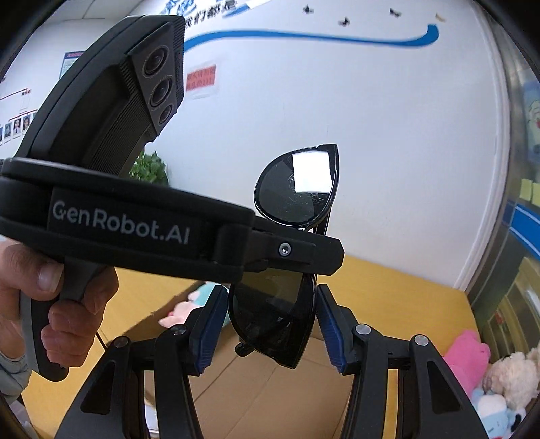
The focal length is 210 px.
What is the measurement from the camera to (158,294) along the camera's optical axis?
0.528 m

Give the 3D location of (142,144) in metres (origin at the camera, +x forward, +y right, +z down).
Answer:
(0.071, -0.056, -0.039)

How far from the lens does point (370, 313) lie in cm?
52.5

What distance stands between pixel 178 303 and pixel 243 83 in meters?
0.881

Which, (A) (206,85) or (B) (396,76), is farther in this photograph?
(A) (206,85)

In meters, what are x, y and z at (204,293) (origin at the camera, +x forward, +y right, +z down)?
(0.438, -0.150, 0.132)

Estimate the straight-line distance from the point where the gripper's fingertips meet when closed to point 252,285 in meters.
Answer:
0.020

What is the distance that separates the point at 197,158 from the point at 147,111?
1.080 meters

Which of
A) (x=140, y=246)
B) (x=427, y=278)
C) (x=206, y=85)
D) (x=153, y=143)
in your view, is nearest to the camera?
(x=140, y=246)

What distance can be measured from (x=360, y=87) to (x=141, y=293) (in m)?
0.985

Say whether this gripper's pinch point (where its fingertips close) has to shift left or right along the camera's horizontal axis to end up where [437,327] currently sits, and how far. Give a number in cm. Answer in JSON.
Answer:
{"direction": "right", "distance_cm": 51.9}

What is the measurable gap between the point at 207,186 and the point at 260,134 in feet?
1.399

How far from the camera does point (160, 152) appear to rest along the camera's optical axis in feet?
3.762

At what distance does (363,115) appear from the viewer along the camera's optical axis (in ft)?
1.932

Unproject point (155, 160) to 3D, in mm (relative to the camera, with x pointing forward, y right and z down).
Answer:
(1100, -727, -465)

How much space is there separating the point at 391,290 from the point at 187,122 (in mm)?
1239

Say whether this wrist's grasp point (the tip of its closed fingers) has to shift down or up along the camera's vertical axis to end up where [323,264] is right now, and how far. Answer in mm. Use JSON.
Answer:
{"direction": "up", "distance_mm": 21}

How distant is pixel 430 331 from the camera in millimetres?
437

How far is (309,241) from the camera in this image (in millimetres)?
94

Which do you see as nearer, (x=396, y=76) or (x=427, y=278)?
(x=396, y=76)

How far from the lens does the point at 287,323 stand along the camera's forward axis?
0.109 meters

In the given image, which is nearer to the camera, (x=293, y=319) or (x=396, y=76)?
(x=293, y=319)

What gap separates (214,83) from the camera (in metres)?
0.790

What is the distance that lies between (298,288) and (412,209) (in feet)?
2.411

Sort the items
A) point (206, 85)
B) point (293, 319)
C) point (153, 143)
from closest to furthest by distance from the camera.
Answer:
point (293, 319) < point (206, 85) < point (153, 143)

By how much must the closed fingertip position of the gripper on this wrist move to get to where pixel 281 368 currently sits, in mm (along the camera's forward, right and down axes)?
(242, 20, 245)

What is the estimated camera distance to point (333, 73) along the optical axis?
22.24 inches
